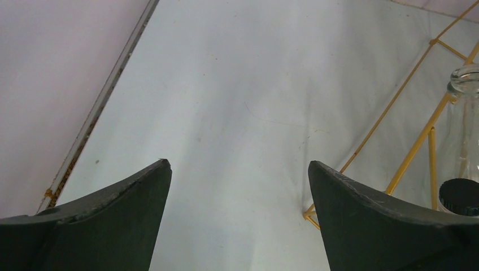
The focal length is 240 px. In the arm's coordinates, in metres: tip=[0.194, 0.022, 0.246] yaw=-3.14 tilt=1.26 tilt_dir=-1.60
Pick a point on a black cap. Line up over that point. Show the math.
Black cap: at (460, 189)
Going straight down, the gripper lands at: (225, 205)
Gap right in the image ≈ 0.173 m
Gap up in the image ≈ -0.009 m (as if seen from straight overhead; perspective puts the point's pixel above the landing spot)
Image right, in the arm's axes = (cos(yaw), sin(yaw)) = (cos(-3.14), sin(-3.14)) = (-1.000, -0.002)
Image up, in the arm's axes = (-sin(yaw), cos(yaw)) = (0.002, -1.000)
Move = gap right × image right + gap up × image up = 0.173 × (-1.000, -0.002) + (-0.009) × (0.002, -1.000) = (-0.173, 0.009) m
New position = tip + move = (0.194, 0.022) + (-0.173, 0.009) = (0.021, 0.031) m
Length of the move = √((-0.173)² + 0.009²) = 0.173 m
Lined up before moving (within 0.02 m)? 0.173 ≥ 0.02, so no
